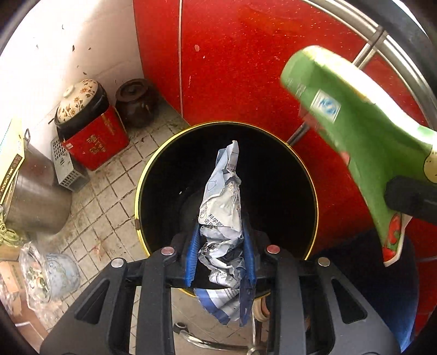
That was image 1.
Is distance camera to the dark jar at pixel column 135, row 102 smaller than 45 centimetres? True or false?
false
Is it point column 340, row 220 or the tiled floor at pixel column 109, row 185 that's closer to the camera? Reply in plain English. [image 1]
Between point column 340, row 220 and the tiled floor at pixel column 109, row 185, the one closer to the camera is point column 340, row 220.
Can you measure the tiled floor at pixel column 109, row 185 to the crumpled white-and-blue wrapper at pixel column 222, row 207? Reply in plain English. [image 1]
The Euclidean distance from the tiled floor at pixel column 109, row 185 to the crumpled white-and-blue wrapper at pixel column 222, row 207 measures 73.9 centimetres.
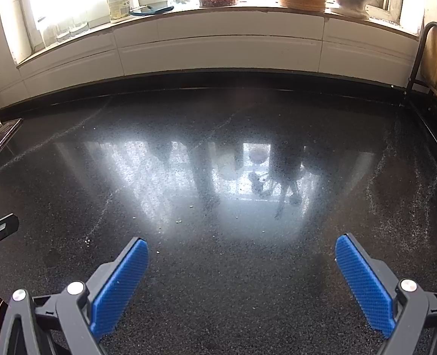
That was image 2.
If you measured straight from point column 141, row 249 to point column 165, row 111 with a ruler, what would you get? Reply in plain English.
The distance separating point column 141, row 249 and point column 165, row 111 is roughly 37.2 centimetres.
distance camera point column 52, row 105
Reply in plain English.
The z-distance from the camera to point column 52, row 105 is 57.1 centimetres.
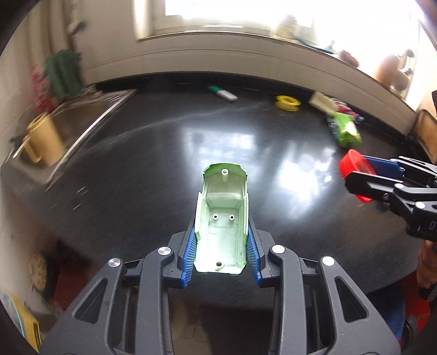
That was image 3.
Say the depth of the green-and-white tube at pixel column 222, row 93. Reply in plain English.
Measured from the camera, the green-and-white tube at pixel column 222, row 93 is 39.2 centimetres away.
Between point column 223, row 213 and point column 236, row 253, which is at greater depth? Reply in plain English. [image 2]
For point column 223, row 213 versus point column 236, row 253, the deeper object is point column 223, row 213.
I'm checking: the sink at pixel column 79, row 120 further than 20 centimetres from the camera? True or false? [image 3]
true
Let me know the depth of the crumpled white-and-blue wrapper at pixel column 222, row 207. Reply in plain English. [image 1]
The image puts the crumpled white-and-blue wrapper at pixel column 222, row 207 at a depth of 11.0 centimetres.
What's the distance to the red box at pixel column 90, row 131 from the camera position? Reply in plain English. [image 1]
The camera depth at the red box at pixel column 90, row 131 is 48.3 centimetres.
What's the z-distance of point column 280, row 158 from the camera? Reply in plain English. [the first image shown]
The estimated depth of point column 280, row 158 from the camera is 25.0 centimetres.
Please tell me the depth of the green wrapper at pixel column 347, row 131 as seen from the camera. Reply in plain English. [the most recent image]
In camera coordinates, the green wrapper at pixel column 347, row 131 has a depth of 27.0 centimetres.
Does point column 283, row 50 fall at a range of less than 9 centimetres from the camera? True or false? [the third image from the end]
false
